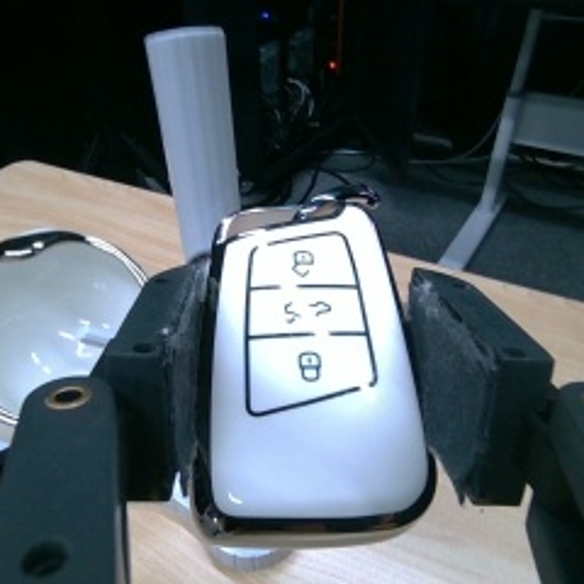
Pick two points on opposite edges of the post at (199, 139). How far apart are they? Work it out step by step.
Actual span: about 1.9 cm
Endpoints: (164, 145), (231, 134)
Span in the image = sqrt((231 - 164)^2 + (145 - 134)^2) = 68 px
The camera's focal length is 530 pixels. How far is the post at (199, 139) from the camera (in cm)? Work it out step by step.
Depth = focal length * actual span / span in the image = 530 * 1.9 / 68 = 14.8 cm
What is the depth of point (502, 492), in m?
0.077
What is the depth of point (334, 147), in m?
2.043
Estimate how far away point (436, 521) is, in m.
0.295
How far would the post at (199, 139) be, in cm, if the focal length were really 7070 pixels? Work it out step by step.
Depth = focal length * actual span / span in the image = 7070 * 1.9 / 68 = 197.5 cm
